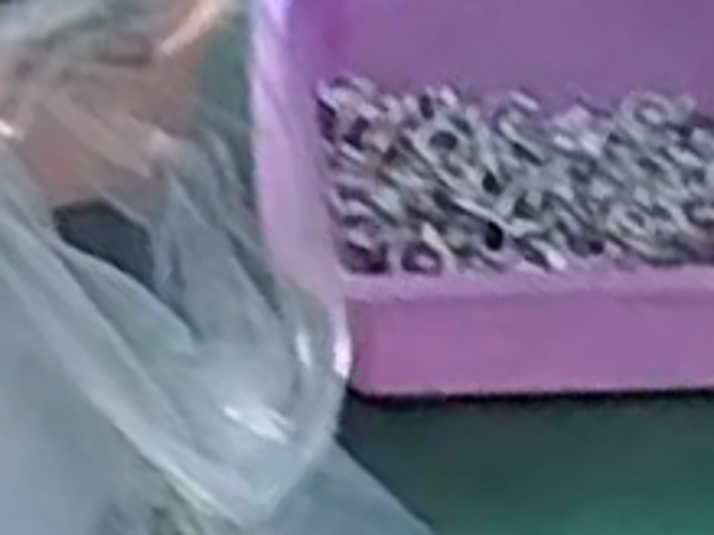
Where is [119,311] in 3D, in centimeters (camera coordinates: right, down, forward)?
(-7.0, 1.3, 59.6)

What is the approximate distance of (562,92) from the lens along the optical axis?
0.901 metres

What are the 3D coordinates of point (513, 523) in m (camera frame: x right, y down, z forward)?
(0.055, 0.090, 0.709)

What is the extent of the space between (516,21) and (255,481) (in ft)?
1.122

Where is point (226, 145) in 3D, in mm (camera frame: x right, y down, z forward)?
(-41, -39, 640)

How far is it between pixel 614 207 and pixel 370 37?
0.433 feet

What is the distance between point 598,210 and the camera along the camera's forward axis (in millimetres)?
851

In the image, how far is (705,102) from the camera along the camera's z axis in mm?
892

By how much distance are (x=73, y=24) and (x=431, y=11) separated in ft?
0.916

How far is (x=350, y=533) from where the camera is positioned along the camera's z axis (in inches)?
26.47

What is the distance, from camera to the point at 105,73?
63.1cm

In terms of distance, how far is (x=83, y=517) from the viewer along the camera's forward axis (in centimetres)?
69.0

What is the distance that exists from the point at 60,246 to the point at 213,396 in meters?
0.064

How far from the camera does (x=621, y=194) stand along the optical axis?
861 millimetres

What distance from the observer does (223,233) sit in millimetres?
619

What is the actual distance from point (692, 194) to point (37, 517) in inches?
13.07

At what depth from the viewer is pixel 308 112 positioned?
0.852 metres

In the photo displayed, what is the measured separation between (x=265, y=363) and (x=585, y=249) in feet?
0.843
